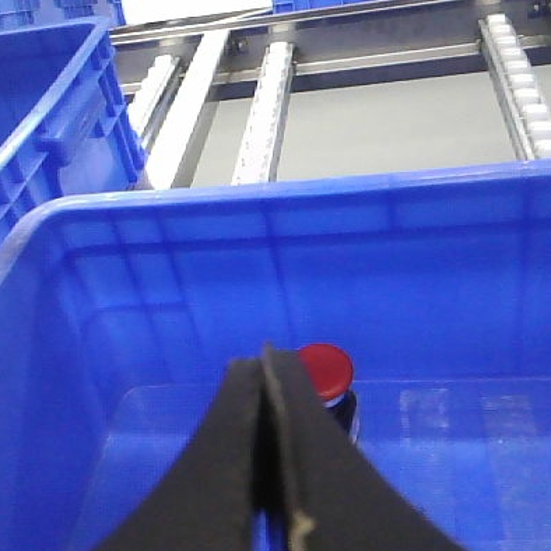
What left-right shift would put the TCP in line with the single red button at pixel (x=326, y=374)?
A: 3.7 centimeters to the right
B: 3.7 centimeters to the left
Answer: A
How much farther forward along the tool axis is the single red button at pixel (x=326, y=374) than the fingertips?
A: 22.9 centimeters
B: 43.6 centimeters
Answer: A
